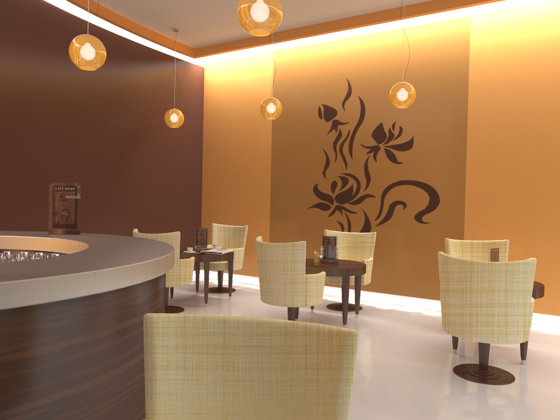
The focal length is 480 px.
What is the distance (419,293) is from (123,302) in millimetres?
5231

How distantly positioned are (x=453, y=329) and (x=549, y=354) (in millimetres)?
1436

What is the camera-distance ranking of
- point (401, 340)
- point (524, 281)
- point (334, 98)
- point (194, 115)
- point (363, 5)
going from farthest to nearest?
1. point (194, 115)
2. point (334, 98)
3. point (363, 5)
4. point (401, 340)
5. point (524, 281)

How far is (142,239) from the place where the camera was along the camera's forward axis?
11.8 feet

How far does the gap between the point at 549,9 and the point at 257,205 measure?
4935 millimetres

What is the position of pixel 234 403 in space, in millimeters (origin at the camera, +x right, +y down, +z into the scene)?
(-161, 688, 1726)

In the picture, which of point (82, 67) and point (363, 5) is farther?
point (363, 5)

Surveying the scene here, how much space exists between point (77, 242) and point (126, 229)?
4167 millimetres

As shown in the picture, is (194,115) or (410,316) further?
(194,115)

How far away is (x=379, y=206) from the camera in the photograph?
23.1ft

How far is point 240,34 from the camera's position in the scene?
7.60 metres

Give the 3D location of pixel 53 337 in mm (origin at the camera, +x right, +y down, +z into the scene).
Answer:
(-903, 509, 1932)

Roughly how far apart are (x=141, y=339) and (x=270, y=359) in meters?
1.01

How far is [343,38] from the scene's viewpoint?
24.1 feet

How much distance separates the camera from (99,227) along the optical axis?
6.93m

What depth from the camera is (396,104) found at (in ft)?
17.9

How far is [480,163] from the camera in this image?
6.28m

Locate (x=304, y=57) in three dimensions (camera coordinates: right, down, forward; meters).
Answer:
(0.39, -2.43, 7.70)

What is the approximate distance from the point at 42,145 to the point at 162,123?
235cm

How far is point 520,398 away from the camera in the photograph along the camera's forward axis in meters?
3.56

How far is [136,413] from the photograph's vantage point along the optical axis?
7.96 ft

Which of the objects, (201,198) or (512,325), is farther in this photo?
(201,198)

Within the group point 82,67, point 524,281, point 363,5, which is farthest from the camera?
point 363,5
